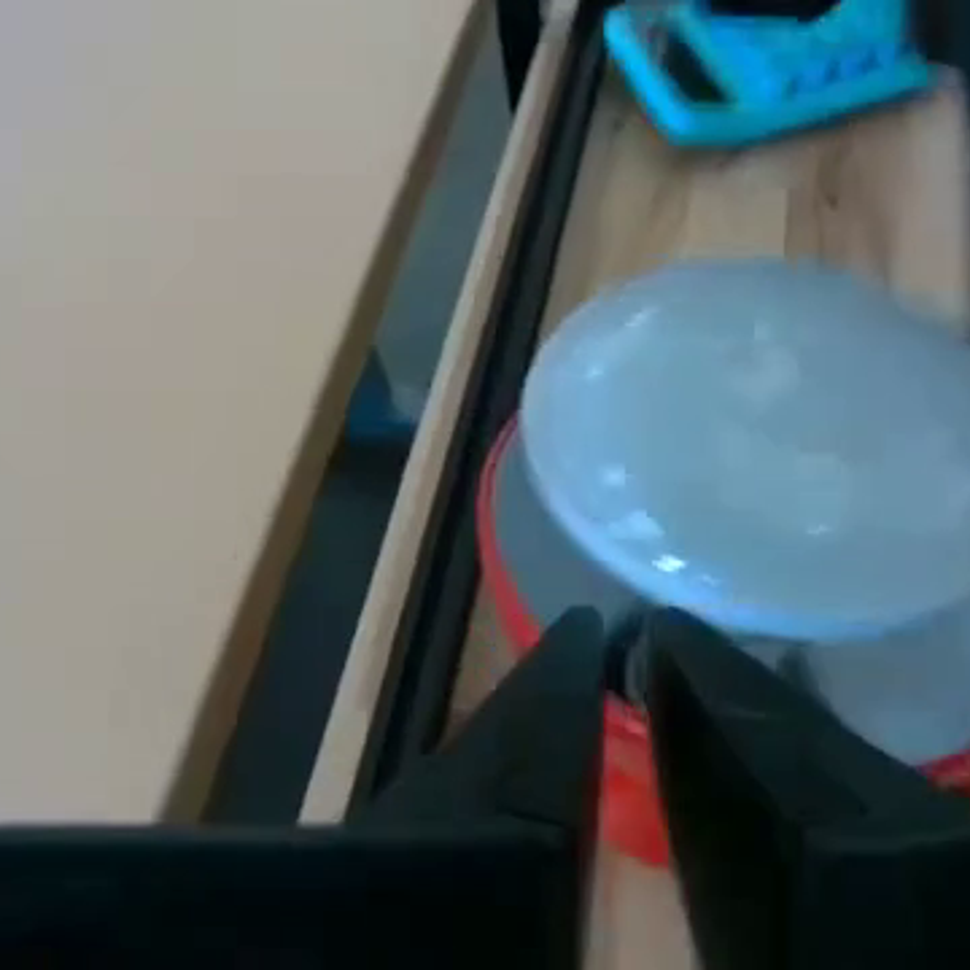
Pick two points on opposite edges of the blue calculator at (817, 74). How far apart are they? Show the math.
True span ≈ 15.2 cm
Endpoints: (623, 74), (930, 74)
Span in the image = 930 - 623 = 307 px
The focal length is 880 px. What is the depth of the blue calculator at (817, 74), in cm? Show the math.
Depth = focal length · true span / span in the image = 880 · 15.2 / 307 = 43.6 cm
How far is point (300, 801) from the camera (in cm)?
29.1
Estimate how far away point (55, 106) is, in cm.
52.2
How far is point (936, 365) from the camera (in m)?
0.166
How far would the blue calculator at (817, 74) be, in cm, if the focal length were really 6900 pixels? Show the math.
Depth = focal length · true span / span in the image = 6900 · 15.2 / 307 = 341.6 cm
